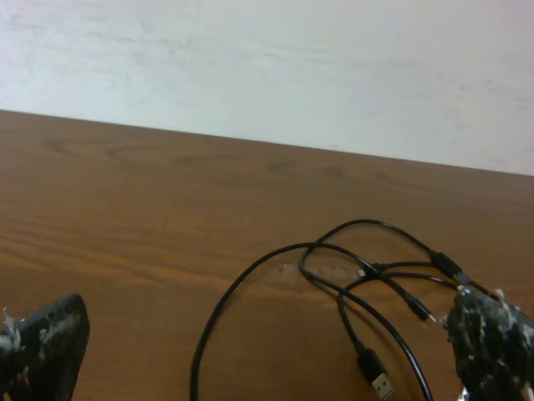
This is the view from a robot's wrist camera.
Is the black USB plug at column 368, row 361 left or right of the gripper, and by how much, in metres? Right: 0.08m
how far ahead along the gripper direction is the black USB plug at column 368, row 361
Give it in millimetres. 121mm
